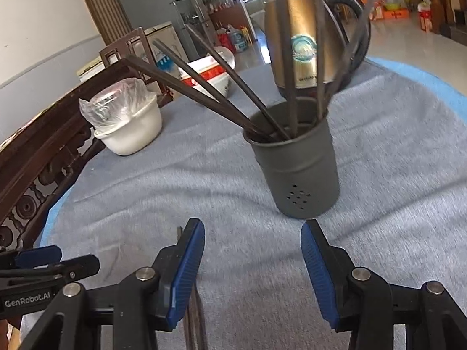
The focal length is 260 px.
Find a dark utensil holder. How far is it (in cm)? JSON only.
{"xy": [298, 167], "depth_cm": 21.9}
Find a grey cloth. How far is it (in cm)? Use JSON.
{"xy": [429, 203], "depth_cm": 19.9}
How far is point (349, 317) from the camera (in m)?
0.064
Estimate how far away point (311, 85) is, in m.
0.446
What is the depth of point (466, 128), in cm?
24.2
